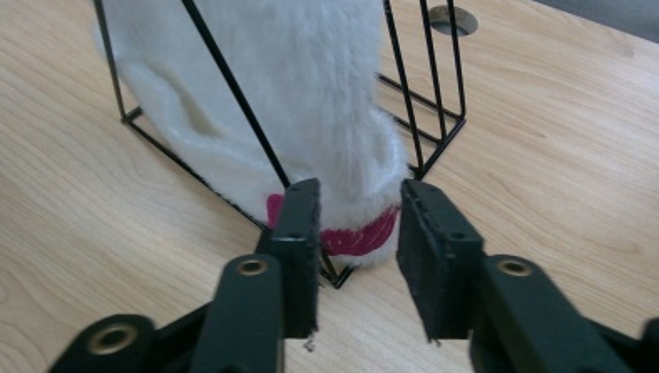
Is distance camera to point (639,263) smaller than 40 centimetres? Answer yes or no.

yes

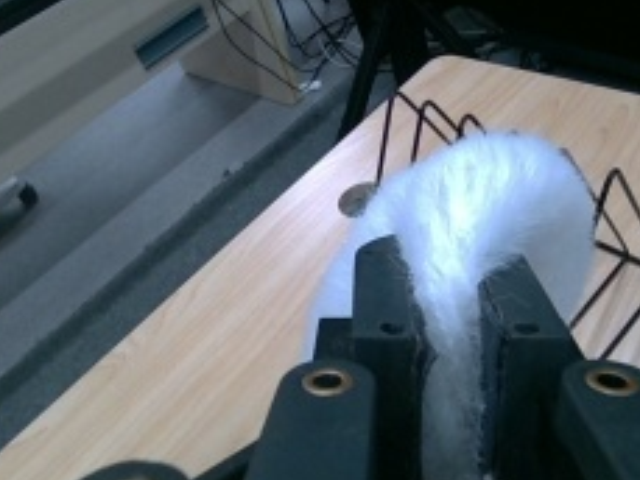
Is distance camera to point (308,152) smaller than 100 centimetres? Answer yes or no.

no

